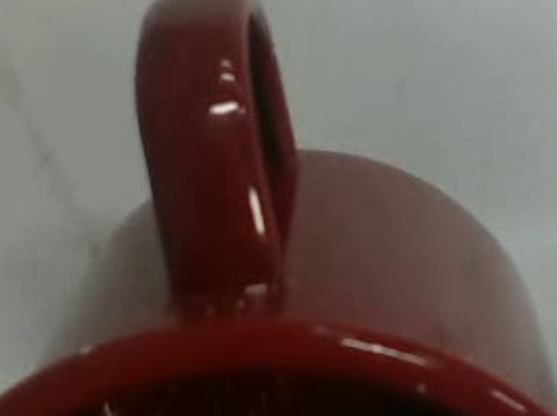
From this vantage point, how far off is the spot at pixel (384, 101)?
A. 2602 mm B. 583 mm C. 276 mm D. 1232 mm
C.
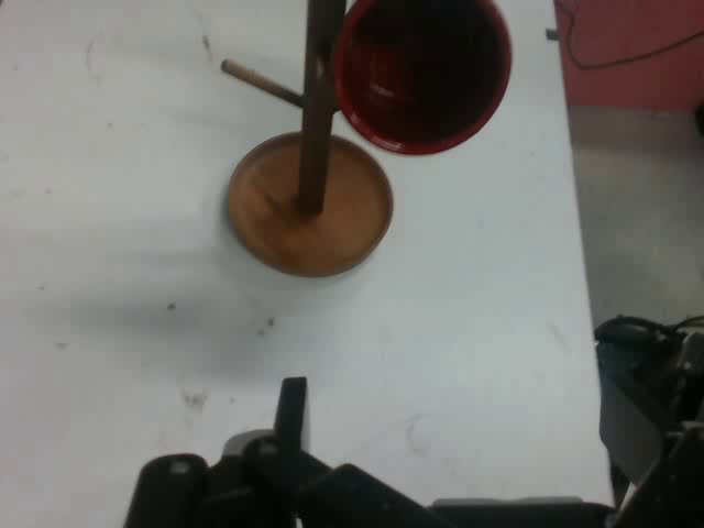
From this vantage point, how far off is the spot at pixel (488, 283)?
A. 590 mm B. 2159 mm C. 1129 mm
A.
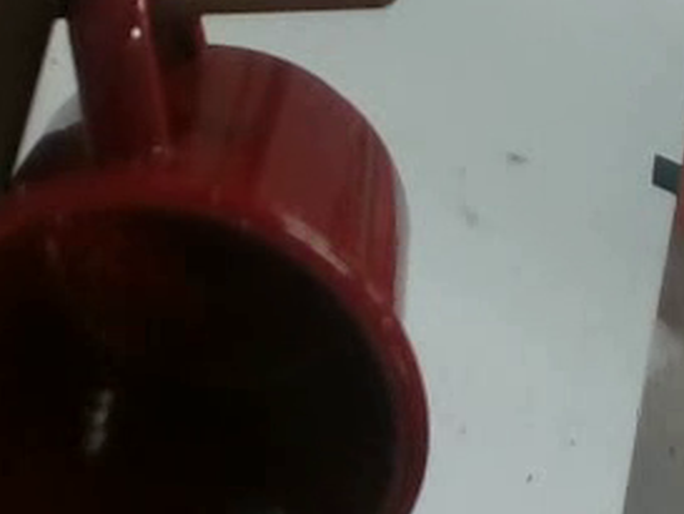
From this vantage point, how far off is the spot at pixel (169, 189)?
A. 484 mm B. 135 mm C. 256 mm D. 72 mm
C.
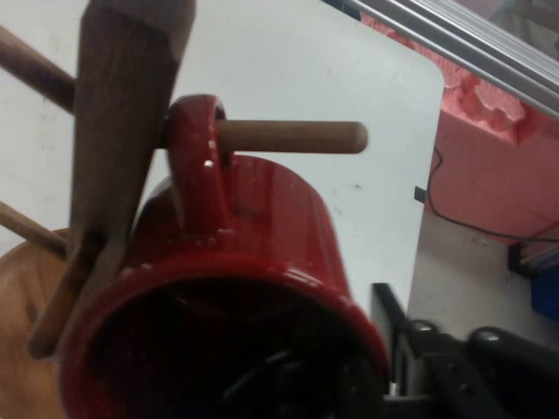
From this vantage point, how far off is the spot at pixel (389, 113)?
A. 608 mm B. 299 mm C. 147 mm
A.
